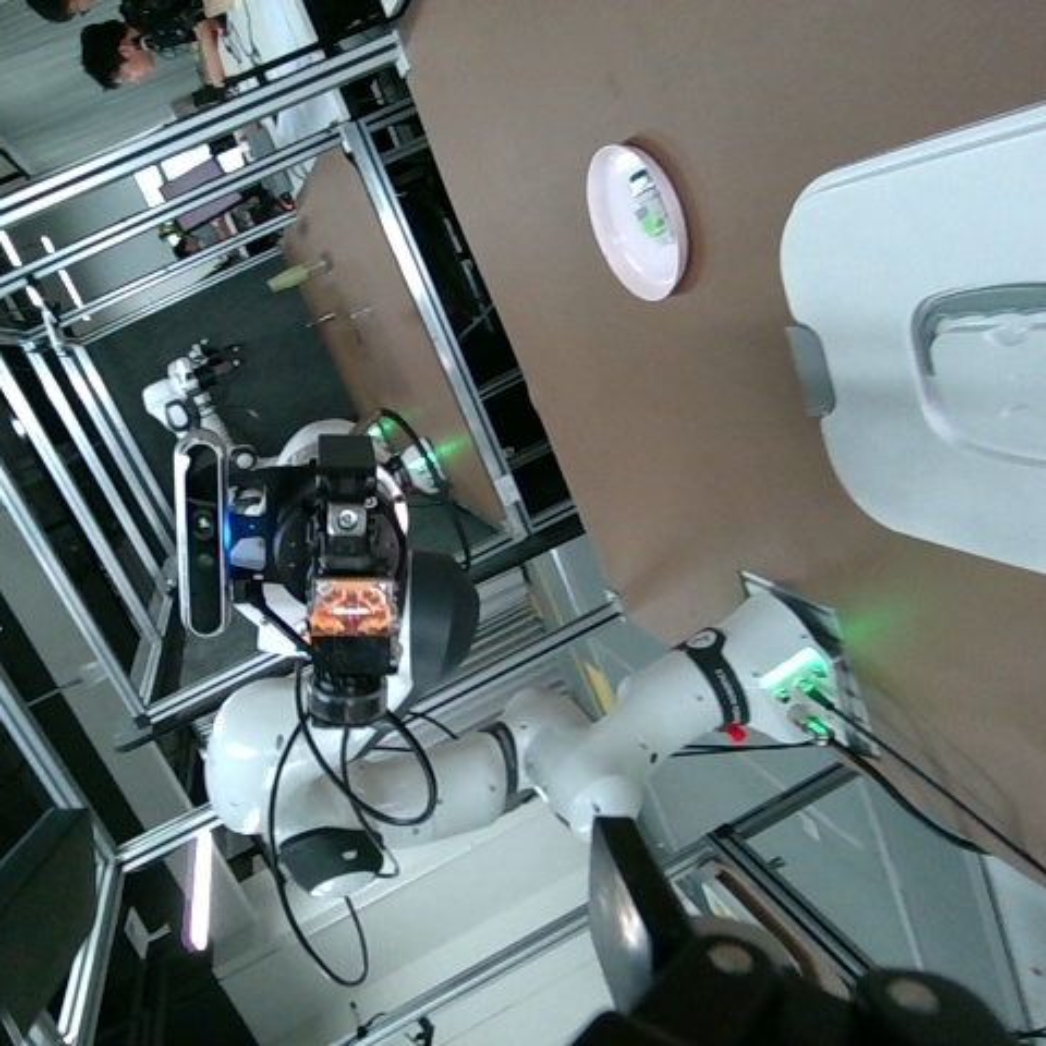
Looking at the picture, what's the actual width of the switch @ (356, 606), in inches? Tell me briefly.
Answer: The estimated width of the switch @ (356, 606) is 1.2 inches.
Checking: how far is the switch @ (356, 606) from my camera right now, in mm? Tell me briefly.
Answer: Relative to the camera, the switch @ (356, 606) sits at a depth of 473 millimetres.
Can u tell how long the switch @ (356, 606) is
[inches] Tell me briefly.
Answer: Judging from the image, the switch @ (356, 606) is about 2.0 inches long.
